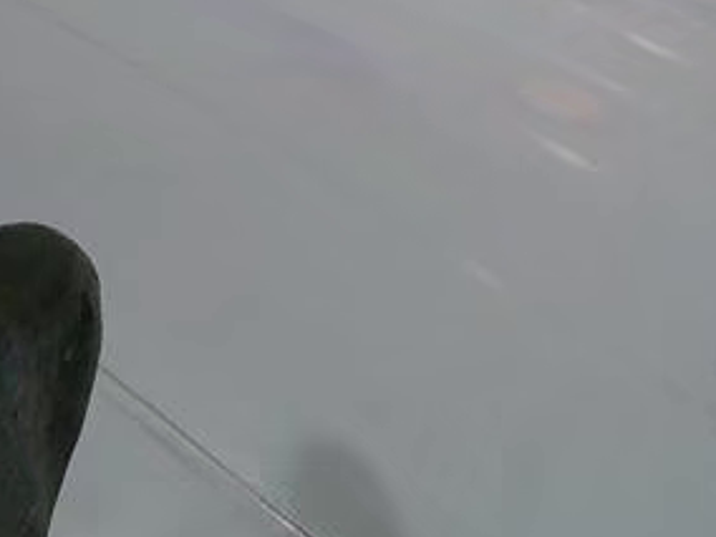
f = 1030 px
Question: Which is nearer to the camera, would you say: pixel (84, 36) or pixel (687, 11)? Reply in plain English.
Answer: Pixel (84, 36) is closest.

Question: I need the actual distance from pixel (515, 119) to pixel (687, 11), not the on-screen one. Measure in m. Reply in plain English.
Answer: approx 0.382 m

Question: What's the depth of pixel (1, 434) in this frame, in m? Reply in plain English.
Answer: 0.075 m or so.

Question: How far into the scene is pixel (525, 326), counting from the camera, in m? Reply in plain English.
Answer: Pixel (525, 326) sits about 0.257 m away.

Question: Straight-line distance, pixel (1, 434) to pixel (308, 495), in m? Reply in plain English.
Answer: Best guess: 0.112 m.

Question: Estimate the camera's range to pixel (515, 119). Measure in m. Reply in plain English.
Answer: 0.393 m from the camera.

